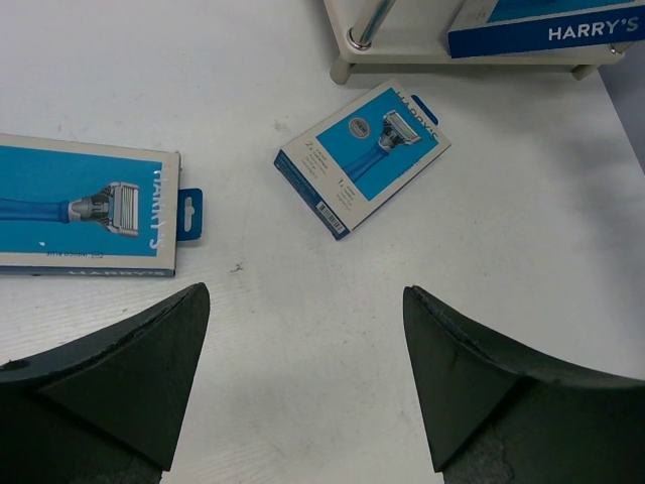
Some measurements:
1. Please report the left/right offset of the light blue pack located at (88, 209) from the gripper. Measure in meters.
0.192 m left
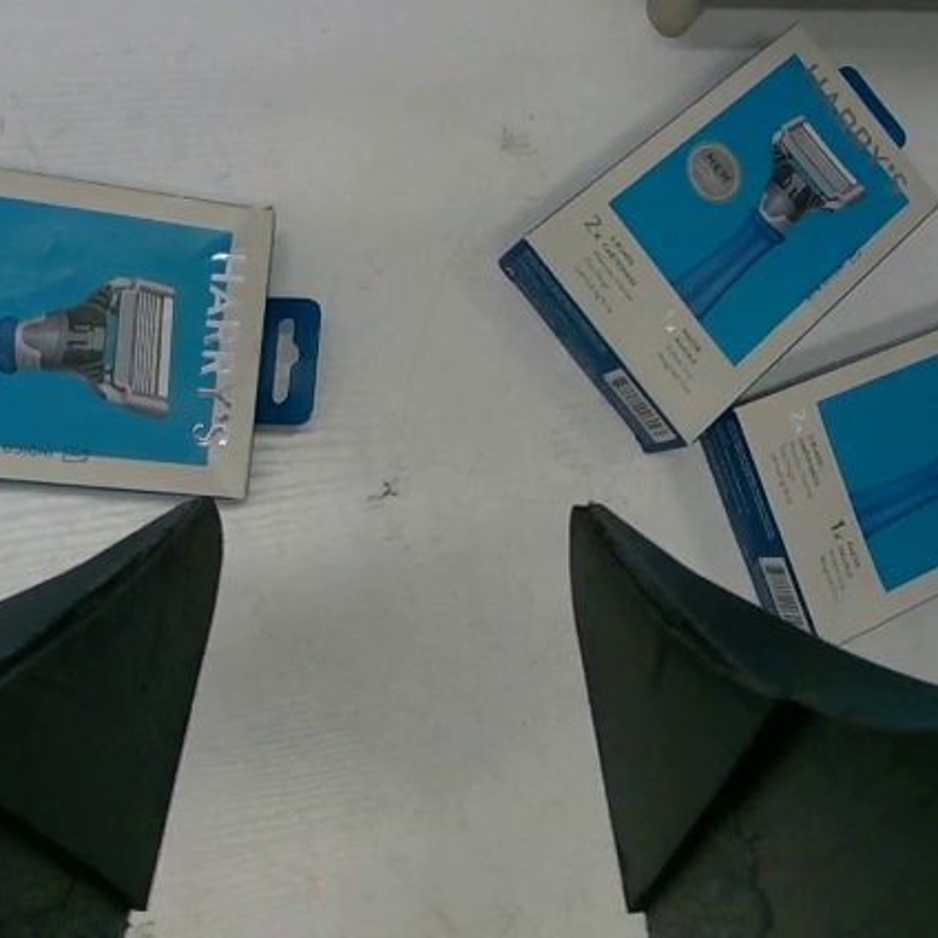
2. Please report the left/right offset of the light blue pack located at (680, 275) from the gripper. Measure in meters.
0.111 m right
